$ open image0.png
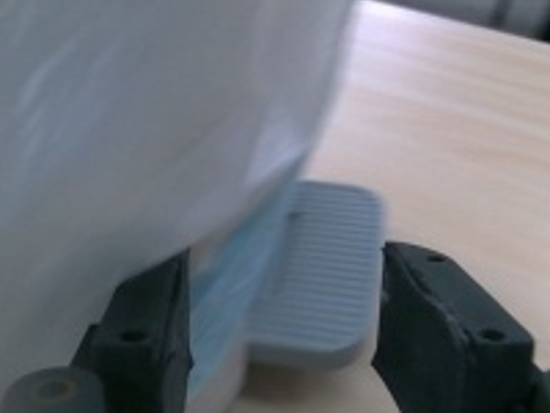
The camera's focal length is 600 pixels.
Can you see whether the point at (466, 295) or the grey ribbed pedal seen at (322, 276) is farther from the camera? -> the grey ribbed pedal seen at (322, 276)
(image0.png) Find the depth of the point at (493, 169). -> 27 centimetres
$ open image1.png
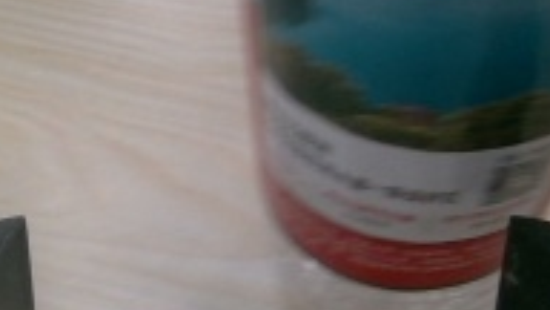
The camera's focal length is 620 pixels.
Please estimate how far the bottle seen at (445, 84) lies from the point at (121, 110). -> 14 centimetres
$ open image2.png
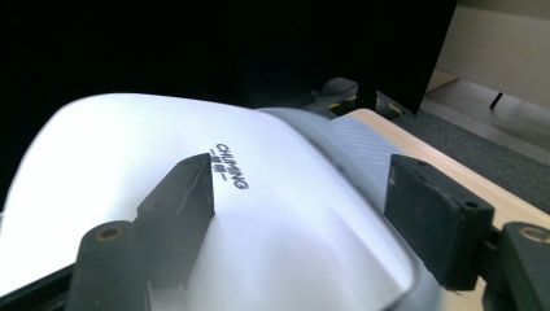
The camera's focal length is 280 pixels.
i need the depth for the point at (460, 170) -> 48 centimetres
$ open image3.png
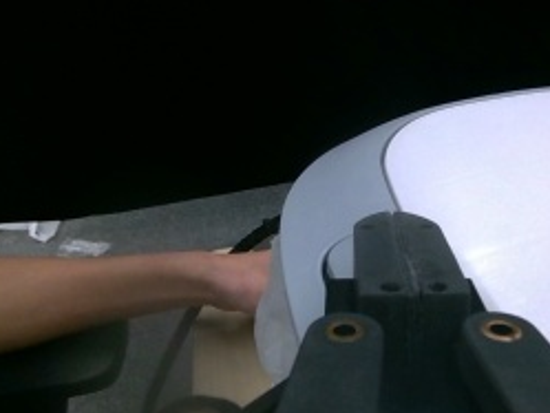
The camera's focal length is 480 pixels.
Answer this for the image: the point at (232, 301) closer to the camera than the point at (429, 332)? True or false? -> false
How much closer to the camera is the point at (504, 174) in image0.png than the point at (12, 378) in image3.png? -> 12 centimetres
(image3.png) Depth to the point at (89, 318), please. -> 39 centimetres
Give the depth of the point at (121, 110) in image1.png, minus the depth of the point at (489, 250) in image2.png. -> 14 centimetres
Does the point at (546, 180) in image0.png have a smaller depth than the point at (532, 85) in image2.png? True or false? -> true
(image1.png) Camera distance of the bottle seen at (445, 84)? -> 9 centimetres
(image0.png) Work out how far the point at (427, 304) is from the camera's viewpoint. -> 8 centimetres
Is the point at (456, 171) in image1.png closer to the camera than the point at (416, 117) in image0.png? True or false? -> true
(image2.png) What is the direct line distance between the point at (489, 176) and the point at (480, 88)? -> 84 centimetres
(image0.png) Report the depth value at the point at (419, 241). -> 23 centimetres
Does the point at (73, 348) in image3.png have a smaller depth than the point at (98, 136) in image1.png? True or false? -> false
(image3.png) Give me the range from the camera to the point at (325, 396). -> 6 centimetres
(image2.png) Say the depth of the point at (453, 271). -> 7 centimetres
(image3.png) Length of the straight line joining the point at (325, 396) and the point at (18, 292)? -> 38 centimetres
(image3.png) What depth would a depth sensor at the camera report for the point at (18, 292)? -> 38 centimetres
